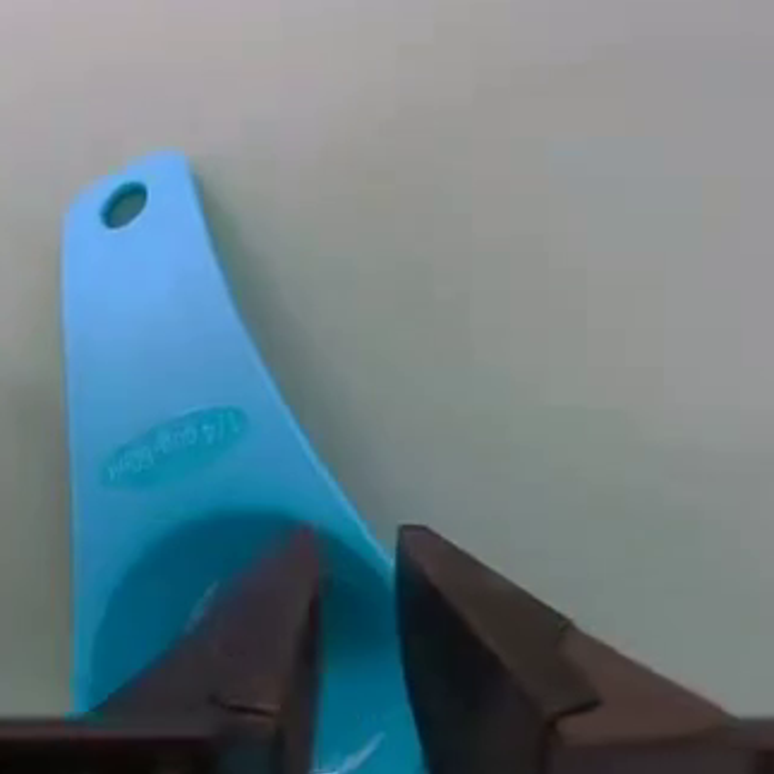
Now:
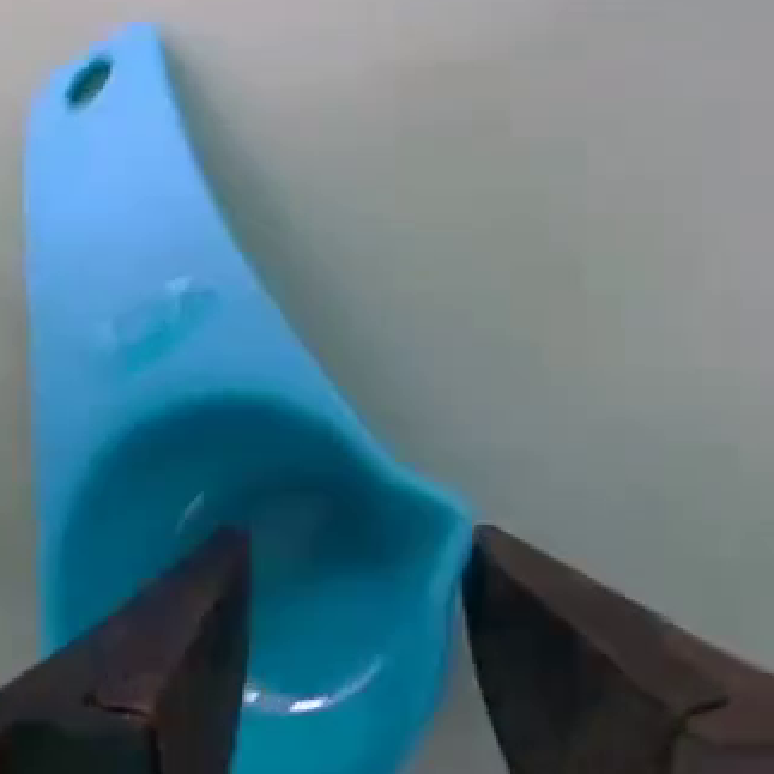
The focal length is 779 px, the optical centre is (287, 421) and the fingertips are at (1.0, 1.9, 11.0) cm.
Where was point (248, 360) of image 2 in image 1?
[273, 477]
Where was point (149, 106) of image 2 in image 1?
[184, 234]
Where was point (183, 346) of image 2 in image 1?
[219, 465]
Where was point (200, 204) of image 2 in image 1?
[234, 336]
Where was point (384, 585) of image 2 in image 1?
[378, 667]
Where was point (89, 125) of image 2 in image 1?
[126, 245]
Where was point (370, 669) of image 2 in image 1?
[368, 746]
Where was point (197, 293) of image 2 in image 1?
[228, 410]
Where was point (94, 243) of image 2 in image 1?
[132, 361]
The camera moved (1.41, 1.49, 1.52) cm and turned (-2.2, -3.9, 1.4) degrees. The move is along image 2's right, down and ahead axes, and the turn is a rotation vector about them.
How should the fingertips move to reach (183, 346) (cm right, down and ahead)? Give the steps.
Same point in image 1: (219, 465)
Lens distortion: small
With the camera's turn undone = (219, 465) rotated by (2.2, 3.9, -1.4) degrees = (273, 436)
Disparity in x = 273 - 183 = 90 px
Pixels from centre = 273 - 287 = -14 px
Depth = (focal length × move right - pixels from centre × move ahead) / disparity = (779 × 1.41 - (-14) × 1.52) / 90 = (1098.39 - (-21.28)) / 90 = 1119.67 / 90 = 12.4 cm
Right of the camera = (x - centre x) × depth / focal length = (183 - 287) × 12.4 / 779 = -1.7 cm
Down from the camera = (y - centre y) × depth / focal length = (346 - 421) × 12.4 / 779 = -1.2 cm
Offset = (right, down, depth) - fingertips = (-1.7, -1.2, 12.4) - (1.0, 1.9, 11.0) = (-2.7, -3.1, 1.4) cm
Would the fingertips close on that exact spot? no
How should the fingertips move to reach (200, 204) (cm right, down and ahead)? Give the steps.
Same point in image 1: (234, 336)
Lens distortion: small
With the camera's turn undone = (234, 336) rotated by (2.2, 3.9, -1.4) degrees = (285, 307)
Disparity in y = 307 - 204 = 103 px
Pixels from centre = 307 - 421 = -114 px
Depth = (focal length × move down - pixels from centre × move ahead) / disparity = (779 × 1.49 - (-114) × 1.52) / 103 = (1160.71 - (-173.28)) / 103 = 1333.99 / 103 = 13.0 cm
Right of the camera = (x - centre x) × depth / focal length = (200 - 287) × 13.0 / 779 = -1.5 cm
Down from the camera = (y - centre y) × depth / focal length = (204 - 421) × 13.0 / 779 = -3.6 cm
Offset = (right, down, depth) - fingertips = (-1.5, -3.6, 13.0) - (1.0, 1.9, 11.0) = (-2.5, -5.5, 2.0) cm
Would the fingertips close on that exact spot? no
